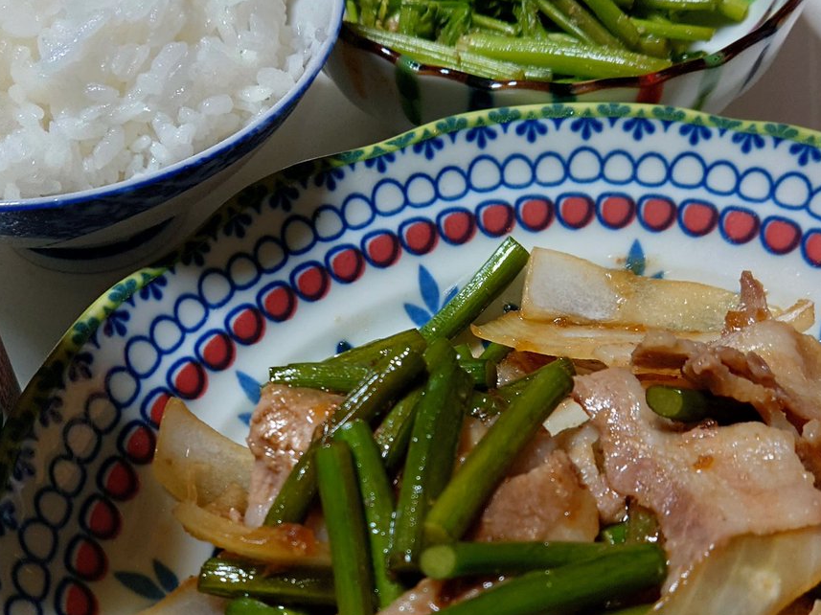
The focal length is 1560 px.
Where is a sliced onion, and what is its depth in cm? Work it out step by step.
Location: (603, 334)
Opposite edges: (474, 334), (812, 323)
Span in pixels = sqrt((812 - 474)^2 + (334 - 323)^2) = 338 px
True span: about 7.0 cm
Distance from the camera = focal length * true span / span in pixels = 1560 * 7.0 / 338 = 32.3 cm
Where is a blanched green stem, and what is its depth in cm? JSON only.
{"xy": [538, 600], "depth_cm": 25.6}
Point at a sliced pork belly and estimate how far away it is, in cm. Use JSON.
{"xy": [698, 472], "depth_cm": 27.1}
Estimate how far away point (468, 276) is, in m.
0.344
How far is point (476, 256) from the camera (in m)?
0.347
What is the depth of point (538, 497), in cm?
27.1
